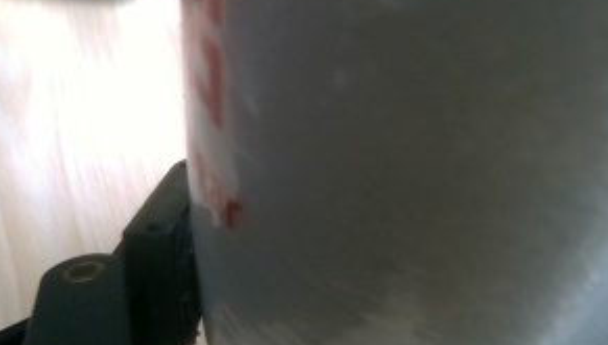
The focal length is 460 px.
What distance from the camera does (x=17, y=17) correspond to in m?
0.161

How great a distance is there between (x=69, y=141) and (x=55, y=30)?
0.151ft

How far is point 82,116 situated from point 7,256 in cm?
5.5

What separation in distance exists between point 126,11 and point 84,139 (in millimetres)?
66

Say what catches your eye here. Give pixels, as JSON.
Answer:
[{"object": "pouch", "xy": [464, 143]}]

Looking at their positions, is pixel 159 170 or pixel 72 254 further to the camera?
pixel 159 170

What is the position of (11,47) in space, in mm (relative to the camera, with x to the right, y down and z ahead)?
(-103, -44, 156)

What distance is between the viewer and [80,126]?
6.43 inches

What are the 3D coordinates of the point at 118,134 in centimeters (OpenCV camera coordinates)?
(-7.1, -1.4, 17.2)

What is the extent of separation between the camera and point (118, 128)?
0.173 meters

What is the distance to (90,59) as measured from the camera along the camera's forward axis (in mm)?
175

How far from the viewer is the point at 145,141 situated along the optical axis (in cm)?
17.9

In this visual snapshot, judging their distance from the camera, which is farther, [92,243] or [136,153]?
[136,153]

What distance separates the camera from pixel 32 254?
14.0 cm

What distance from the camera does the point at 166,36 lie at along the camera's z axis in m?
0.204

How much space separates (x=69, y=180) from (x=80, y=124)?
0.073 ft

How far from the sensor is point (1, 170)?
5.57 inches
